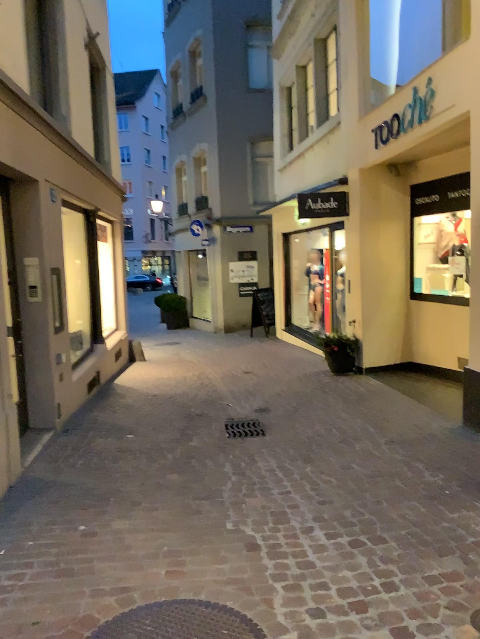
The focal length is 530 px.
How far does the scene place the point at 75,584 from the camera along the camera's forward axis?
242cm

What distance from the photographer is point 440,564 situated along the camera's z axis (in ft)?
8.23

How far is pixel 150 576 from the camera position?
8.12 feet

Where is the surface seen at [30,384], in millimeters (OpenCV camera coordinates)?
(-1630, 562, 4141)

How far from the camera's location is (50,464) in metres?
4.00

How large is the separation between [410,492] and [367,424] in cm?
138

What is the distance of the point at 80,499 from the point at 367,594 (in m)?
1.90

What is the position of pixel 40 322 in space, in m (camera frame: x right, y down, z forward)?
(-1.57, 0.08, 4.19)

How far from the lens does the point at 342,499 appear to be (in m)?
3.30

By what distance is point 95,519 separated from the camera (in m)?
3.09

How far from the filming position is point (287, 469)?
3.88 m

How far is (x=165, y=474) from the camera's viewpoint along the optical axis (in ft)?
12.5

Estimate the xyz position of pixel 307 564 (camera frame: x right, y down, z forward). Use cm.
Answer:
(33, 122, 256)

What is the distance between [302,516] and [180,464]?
1239 mm

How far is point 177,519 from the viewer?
3.08 meters

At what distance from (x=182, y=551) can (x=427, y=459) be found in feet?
6.69
